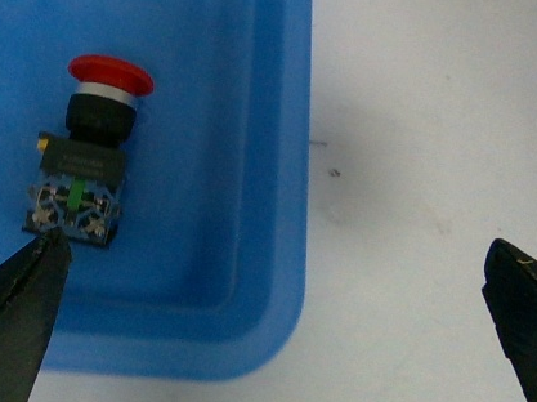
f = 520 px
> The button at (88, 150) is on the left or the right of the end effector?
left
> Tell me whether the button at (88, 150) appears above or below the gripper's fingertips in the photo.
above
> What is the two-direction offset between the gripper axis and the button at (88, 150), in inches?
left: 2.4, down: 1.6
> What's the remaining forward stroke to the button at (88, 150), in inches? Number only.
3.7
